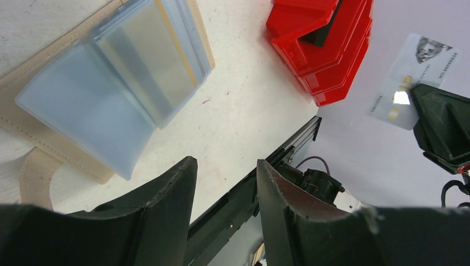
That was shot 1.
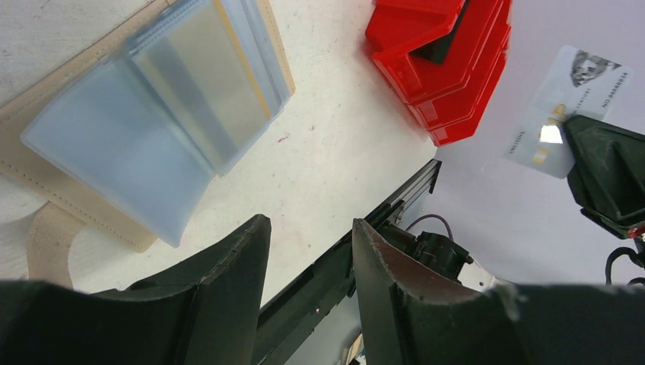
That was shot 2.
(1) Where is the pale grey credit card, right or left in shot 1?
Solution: right
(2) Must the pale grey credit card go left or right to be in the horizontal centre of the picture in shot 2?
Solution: left
